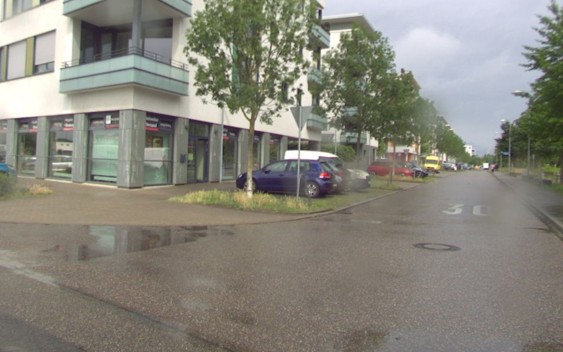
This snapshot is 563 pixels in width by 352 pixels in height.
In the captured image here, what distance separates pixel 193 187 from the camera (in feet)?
76.0

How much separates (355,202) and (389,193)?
7.51 m

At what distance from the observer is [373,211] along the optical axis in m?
16.6

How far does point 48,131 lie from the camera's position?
925 inches

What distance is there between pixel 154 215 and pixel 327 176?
8.37 meters

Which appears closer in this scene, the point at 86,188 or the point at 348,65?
the point at 86,188

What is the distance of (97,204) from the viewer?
590 inches

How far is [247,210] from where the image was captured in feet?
46.9

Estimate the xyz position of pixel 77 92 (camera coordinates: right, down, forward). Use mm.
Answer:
(-8979, -3546, 20853)

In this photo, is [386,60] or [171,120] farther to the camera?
[386,60]

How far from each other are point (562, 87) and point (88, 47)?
2488cm

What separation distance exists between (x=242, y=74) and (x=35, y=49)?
14.3 meters

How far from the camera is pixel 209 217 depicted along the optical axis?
13.1 meters

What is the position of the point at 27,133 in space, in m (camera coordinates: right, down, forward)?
(-13.56, -2.16, 25.11)

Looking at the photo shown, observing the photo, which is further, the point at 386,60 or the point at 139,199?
the point at 386,60

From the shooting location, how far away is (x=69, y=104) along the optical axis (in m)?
21.9

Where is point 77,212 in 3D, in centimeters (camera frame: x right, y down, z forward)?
(-551, 98, 1298)

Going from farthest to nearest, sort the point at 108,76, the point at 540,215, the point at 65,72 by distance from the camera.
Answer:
the point at 65,72, the point at 108,76, the point at 540,215

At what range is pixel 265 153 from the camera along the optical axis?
104ft

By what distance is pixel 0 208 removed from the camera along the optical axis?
1317 cm

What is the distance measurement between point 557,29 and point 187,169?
1923 centimetres

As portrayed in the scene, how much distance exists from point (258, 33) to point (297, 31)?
1128 mm

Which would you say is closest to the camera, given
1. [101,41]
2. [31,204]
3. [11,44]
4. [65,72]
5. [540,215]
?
[31,204]
